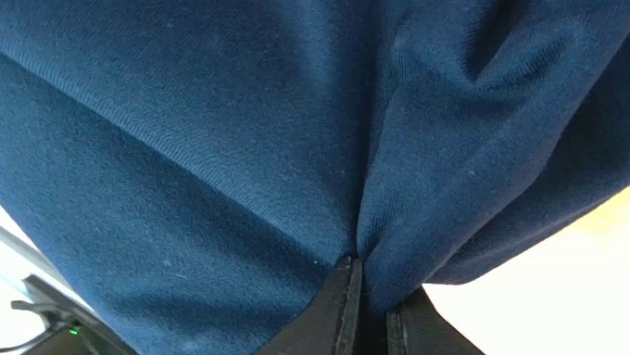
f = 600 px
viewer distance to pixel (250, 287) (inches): 6.1
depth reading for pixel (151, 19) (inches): 5.7
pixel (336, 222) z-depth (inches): 5.5
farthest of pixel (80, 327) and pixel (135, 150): pixel (80, 327)
